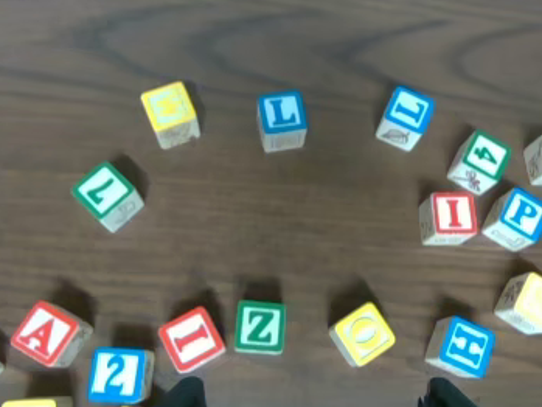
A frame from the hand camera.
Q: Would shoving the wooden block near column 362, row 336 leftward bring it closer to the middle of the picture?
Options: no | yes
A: yes
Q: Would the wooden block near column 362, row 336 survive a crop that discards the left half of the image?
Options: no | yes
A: yes
